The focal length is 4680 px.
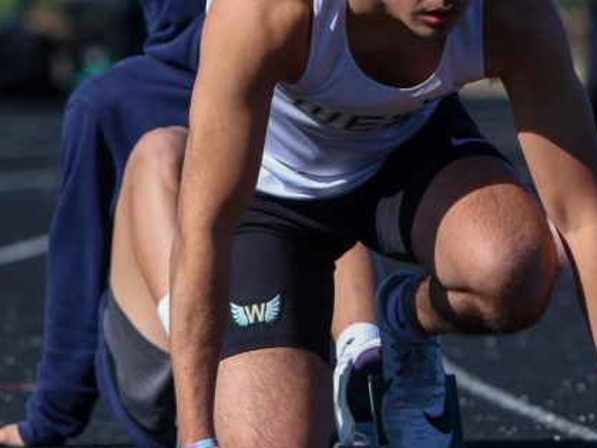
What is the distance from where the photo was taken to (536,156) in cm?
1009

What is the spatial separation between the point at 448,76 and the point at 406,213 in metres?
0.81

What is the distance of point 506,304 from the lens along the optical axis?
10416 millimetres

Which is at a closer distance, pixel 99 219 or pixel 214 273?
pixel 214 273

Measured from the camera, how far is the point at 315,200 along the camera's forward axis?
36.7 ft

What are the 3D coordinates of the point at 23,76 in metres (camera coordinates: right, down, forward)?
(-2.01, -1.08, 34.28)

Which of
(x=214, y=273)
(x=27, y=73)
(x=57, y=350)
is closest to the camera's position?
(x=214, y=273)

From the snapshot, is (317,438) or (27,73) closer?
(317,438)

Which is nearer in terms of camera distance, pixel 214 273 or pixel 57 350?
pixel 214 273

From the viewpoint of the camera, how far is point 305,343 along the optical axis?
10.9 m

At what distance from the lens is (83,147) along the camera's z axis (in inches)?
473

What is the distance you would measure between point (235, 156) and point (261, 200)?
5.04 ft

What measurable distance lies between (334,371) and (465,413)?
1.77 meters

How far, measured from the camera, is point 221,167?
9.76m

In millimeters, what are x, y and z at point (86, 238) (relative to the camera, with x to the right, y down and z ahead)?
(-547, 39, 12073)

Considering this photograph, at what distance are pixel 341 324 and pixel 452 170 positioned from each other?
1018mm

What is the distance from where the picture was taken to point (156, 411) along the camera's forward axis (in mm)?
11398

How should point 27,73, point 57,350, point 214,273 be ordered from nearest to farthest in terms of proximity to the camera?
point 214,273, point 57,350, point 27,73

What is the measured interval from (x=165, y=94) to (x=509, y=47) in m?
2.21

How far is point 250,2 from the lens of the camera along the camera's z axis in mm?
9683

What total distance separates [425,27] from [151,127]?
101 inches

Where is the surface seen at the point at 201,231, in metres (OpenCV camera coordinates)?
(-0.20, 0.02, 9.81)

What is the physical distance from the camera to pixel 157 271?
1115cm
